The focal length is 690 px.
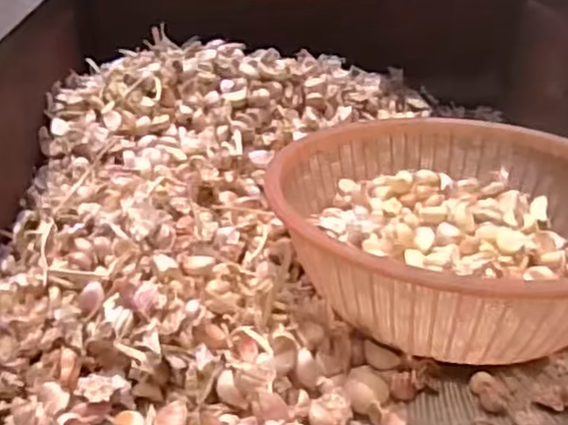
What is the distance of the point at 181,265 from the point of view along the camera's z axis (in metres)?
0.625

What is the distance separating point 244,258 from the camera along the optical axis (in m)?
0.723

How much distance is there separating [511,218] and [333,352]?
10.10 inches

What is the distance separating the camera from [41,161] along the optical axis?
31.64 inches

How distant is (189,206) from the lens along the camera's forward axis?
71.4 centimetres

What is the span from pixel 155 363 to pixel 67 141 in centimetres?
35.1

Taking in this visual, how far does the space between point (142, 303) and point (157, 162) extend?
24.7 centimetres

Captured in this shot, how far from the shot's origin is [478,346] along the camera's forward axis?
56.3cm

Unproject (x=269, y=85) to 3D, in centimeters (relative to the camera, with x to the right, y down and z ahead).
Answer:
(-2.1, -16.5, 89.0)

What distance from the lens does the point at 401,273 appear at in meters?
0.530

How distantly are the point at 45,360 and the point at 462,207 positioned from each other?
17.20 inches

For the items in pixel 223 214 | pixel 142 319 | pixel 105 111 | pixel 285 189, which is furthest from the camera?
pixel 105 111

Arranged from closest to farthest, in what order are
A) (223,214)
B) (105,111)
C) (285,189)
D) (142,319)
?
(142,319) → (285,189) → (223,214) → (105,111)

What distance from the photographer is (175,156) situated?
802 mm

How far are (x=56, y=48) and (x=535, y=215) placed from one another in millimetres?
627

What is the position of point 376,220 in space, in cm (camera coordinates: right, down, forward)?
(9.4, 0.9, 71.6)

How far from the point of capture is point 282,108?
0.893 m

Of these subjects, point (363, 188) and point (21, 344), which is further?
point (363, 188)

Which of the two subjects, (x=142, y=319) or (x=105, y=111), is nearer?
(x=142, y=319)

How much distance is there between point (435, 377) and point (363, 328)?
0.073 m

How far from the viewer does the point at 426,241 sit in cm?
69.1

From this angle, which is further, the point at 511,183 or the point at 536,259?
the point at 511,183

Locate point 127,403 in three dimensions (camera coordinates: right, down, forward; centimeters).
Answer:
(-13.3, 16.1, 57.1)
